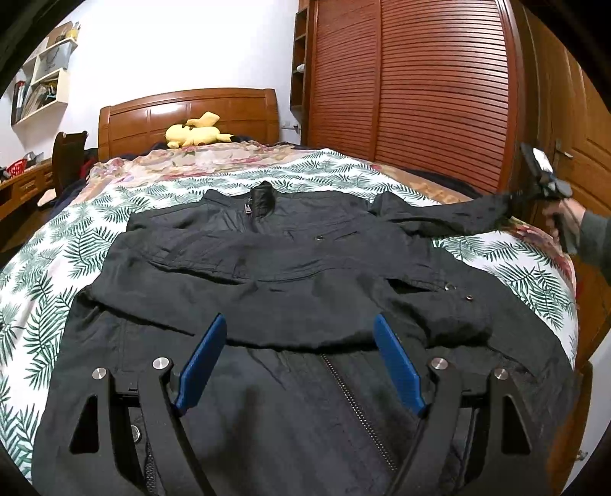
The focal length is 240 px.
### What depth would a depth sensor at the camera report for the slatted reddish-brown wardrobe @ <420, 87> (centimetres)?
59.4 centimeters

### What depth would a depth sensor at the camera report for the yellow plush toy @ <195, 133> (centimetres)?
109.3 centimeters

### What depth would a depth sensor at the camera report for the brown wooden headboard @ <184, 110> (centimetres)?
110.7 centimeters

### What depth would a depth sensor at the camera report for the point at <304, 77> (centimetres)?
113.4 centimeters

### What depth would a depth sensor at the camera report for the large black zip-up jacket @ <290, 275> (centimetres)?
22.5 centimeters

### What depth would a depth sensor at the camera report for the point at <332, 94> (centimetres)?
102.4 centimeters

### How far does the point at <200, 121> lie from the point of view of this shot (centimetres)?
112.3 centimeters

